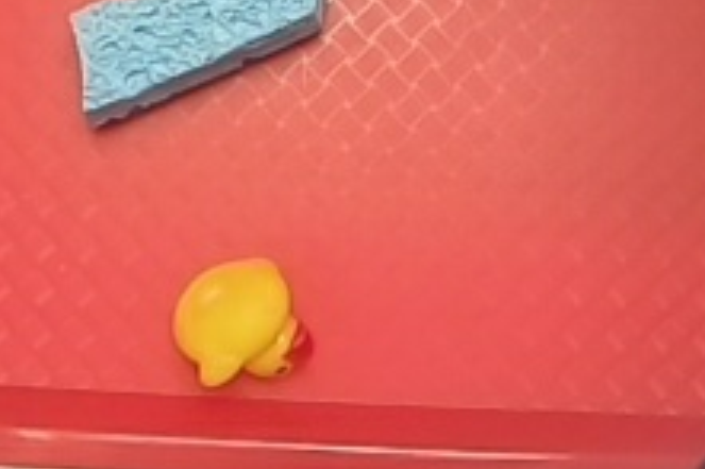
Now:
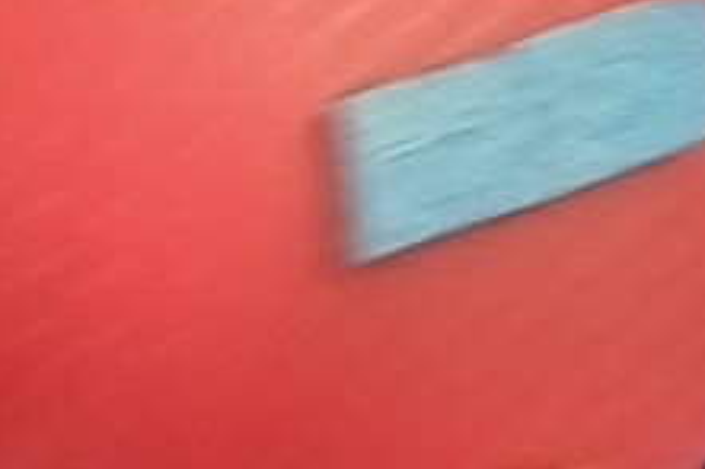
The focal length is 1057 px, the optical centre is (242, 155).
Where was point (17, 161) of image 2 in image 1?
out of view
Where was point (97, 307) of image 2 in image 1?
out of view
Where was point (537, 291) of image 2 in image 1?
[229, 134]
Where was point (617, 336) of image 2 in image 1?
[287, 160]
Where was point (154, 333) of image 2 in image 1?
out of view
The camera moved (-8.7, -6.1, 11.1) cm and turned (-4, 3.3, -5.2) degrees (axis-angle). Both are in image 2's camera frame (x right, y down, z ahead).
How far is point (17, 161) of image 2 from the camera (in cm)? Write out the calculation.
Same point in image 1: out of view, so can't triangulate
Depth ≈ 22.7 cm
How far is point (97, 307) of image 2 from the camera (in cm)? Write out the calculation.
Same point in image 1: out of view, so can't triangulate
Depth ≈ 22.7 cm
